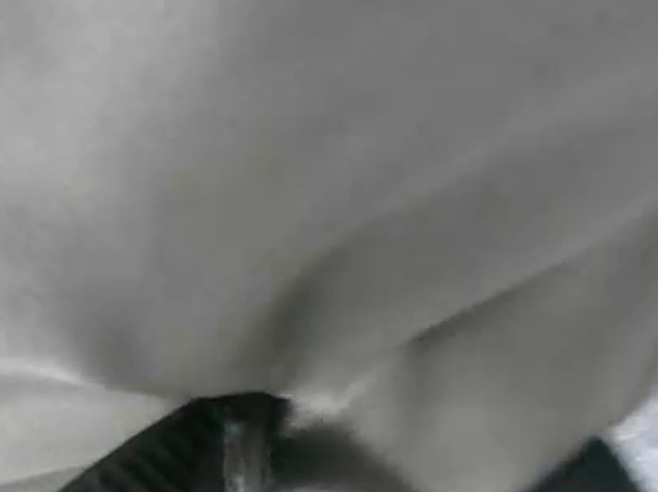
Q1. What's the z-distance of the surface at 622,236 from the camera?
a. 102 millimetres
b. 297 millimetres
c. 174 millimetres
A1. a.

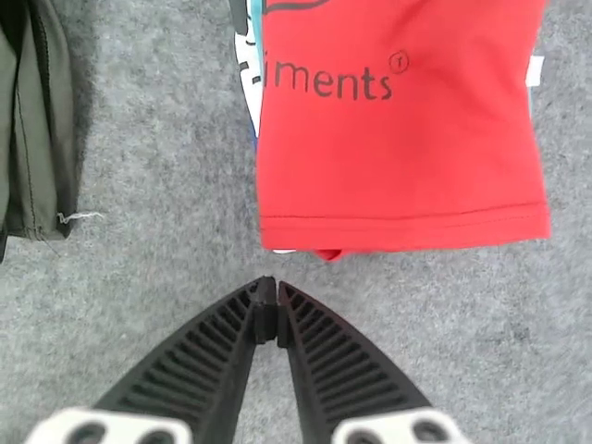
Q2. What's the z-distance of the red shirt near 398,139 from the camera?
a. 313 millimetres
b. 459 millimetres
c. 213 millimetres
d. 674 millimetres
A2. c.

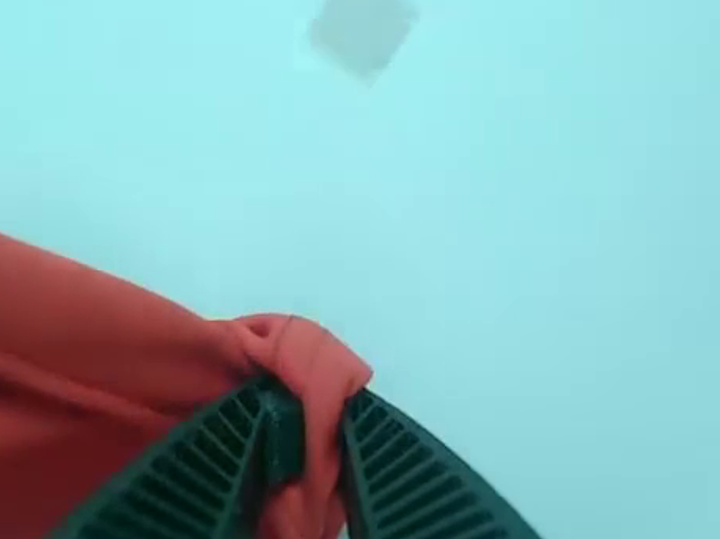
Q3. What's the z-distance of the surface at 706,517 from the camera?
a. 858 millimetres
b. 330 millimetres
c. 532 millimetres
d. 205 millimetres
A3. c.

